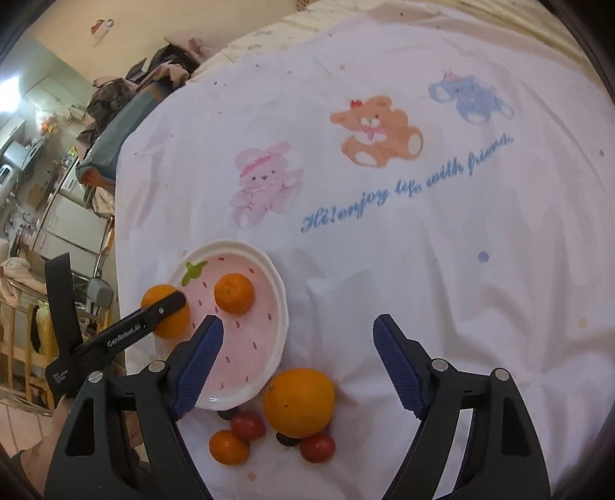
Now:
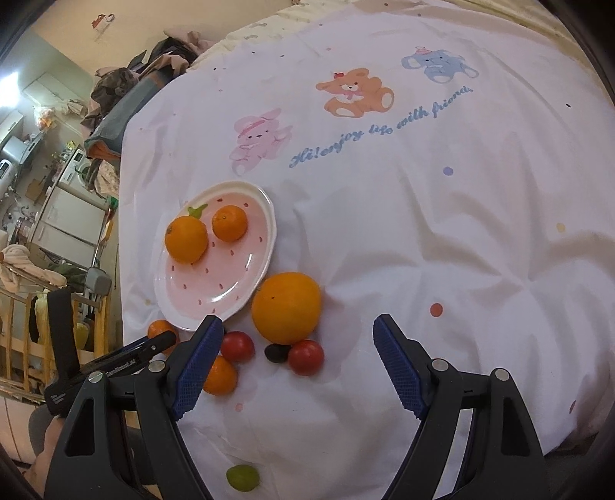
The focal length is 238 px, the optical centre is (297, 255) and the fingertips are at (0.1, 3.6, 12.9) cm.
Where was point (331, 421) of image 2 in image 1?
[340, 498]
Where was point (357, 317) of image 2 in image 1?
[370, 416]
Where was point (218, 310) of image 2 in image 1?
[227, 388]
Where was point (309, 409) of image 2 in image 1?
[319, 487]
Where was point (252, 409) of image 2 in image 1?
[264, 481]
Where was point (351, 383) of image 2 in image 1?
[361, 474]
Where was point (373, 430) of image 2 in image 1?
out of view
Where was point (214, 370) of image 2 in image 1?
[226, 444]
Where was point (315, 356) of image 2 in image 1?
[326, 450]
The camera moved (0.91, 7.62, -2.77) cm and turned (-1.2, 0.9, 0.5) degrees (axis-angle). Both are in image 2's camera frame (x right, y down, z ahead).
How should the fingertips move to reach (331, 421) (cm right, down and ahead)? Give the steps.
Same point in image 1: (340, 498)
Lens distortion: too large to triangulate
Estimated depth ≈ 15.0 cm
Right of the camera ≈ 2.6 cm
Down from the camera ≈ 12.8 cm
Offset = (right, down, depth) - fingertips = (2.6, 12.8, 15.0) - (0.1, 3.6, 12.9) = (2.5, 9.2, 2.1) cm
Between the fingers? no
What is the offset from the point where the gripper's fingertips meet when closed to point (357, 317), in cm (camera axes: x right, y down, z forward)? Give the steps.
Same point in image 1: (370, 416)
Lens distortion: too large to triangulate
Estimated depth ≈ 18.5 cm
Right of the camera ≈ 4.9 cm
Down from the camera ≈ 5.0 cm
Offset = (right, down, depth) - fingertips = (4.9, 5.0, 18.5) - (0.1, 3.6, 12.9) = (4.8, 1.4, 5.6) cm
Between the fingers? no
